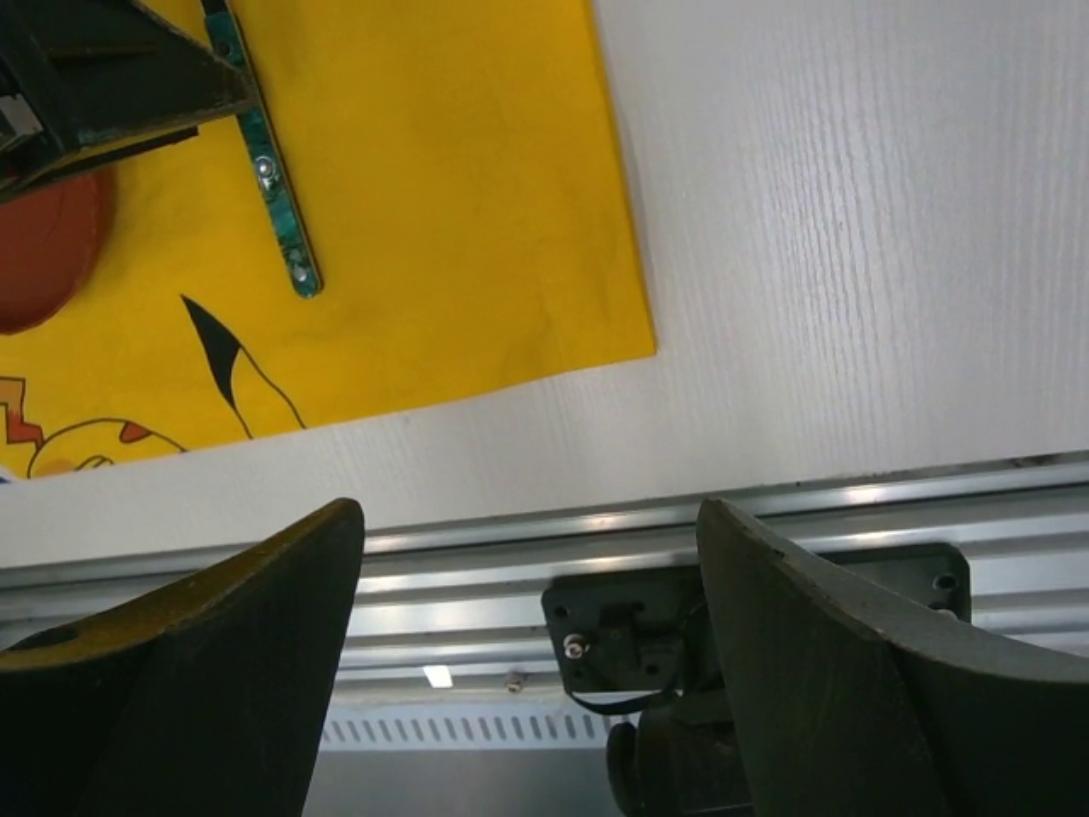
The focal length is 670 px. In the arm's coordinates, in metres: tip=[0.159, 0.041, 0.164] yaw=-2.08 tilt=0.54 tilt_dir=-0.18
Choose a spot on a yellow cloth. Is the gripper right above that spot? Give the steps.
Yellow cloth: pixel (444, 126)
Spot straight below the gripper: (600, 336)
Error right in the picture ≈ -0.066 m
Error up in the picture ≈ 0.083 m
Picture right, in the arm's axes = (cos(yaw), sin(yaw)) = (cos(-2.08), sin(-2.08)) = (-0.487, -0.873)
Picture up, in the arm's axes = (-sin(yaw), cos(yaw)) = (0.873, -0.487)
Move = error right * picture right + error up * picture up = -0.066 * (-0.487, -0.873) + 0.083 * (0.873, -0.487) = (0.105, 0.017) m
Goal = tip + move = (0.159, 0.041) + (0.105, 0.017) = (0.264, 0.058) m
Distance to move = sqrt(0.105^2 + 0.017^2) = 0.106 m
Lined up (within 0.02 m)? 0.106 >= 0.02, so no
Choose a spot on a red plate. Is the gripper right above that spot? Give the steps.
Red plate: pixel (55, 228)
Spot straight below the gripper: (600, 336)
Error right in the picture ≈ -0.261 m
Error up in the picture ≈ 0.039 m
Picture right, in the arm's axes = (cos(yaw), sin(yaw)) = (cos(-2.08), sin(-2.08)) = (-0.487, -0.873)
Picture up, in the arm's axes = (-sin(yaw), cos(yaw)) = (0.873, -0.487)
Move = error right * picture right + error up * picture up = -0.261 * (-0.487, -0.873) + 0.039 * (0.873, -0.487) = (0.161, 0.209) m
Goal = tip + move = (0.159, 0.041) + (0.161, 0.209) = (0.320, 0.250) m
Distance to move = sqrt(0.161^2 + 0.209^2) = 0.264 m
Lined up (within 0.02 m)? 0.264 >= 0.02, so no
